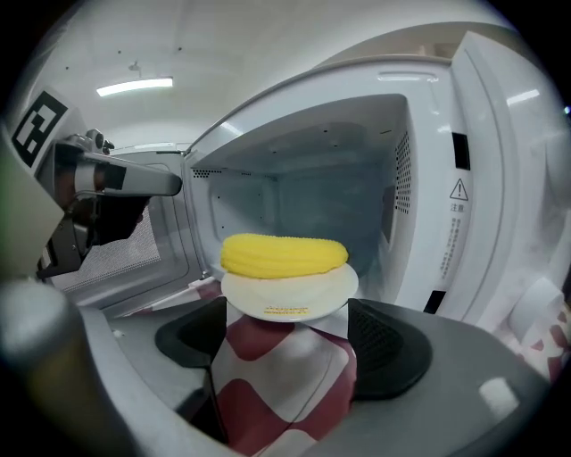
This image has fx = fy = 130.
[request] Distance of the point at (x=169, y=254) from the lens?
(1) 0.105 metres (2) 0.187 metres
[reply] 2
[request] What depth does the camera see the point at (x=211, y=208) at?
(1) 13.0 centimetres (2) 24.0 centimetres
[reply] 2
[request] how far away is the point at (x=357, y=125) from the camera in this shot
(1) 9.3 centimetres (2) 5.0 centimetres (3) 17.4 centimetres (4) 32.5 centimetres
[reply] 1
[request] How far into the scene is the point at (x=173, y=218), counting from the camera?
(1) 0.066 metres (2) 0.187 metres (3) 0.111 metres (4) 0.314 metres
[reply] 2
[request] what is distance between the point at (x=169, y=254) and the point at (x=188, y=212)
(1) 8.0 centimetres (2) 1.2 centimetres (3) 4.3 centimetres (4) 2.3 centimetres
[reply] 1
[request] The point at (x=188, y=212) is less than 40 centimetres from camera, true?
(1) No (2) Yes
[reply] 2
